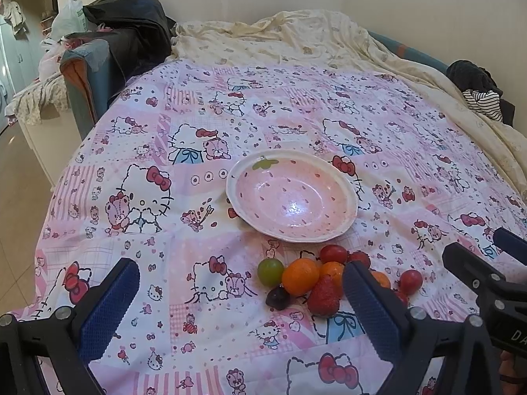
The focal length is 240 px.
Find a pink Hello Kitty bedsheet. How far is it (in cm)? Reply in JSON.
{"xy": [199, 366], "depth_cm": 17.4}
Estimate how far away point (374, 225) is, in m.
0.32
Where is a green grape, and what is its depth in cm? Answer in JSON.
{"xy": [269, 269], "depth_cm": 25.9}
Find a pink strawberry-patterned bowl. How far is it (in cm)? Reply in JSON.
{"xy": [292, 196], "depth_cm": 37.3}
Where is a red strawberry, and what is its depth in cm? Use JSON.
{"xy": [324, 297], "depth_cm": 21.3}
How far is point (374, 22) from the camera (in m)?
1.13
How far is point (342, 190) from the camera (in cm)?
36.6
